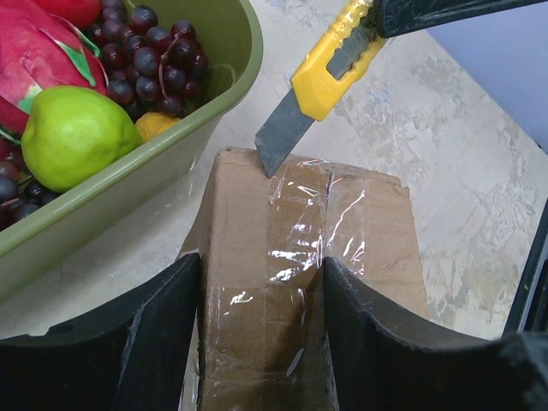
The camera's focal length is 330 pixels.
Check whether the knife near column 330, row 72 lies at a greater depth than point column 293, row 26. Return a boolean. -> False
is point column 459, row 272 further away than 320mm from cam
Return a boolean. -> True
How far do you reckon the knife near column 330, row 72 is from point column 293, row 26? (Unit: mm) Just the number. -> 421
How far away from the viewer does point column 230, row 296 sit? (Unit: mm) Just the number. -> 120
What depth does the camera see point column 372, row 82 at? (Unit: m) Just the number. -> 0.514
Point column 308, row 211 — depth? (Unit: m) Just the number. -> 0.144
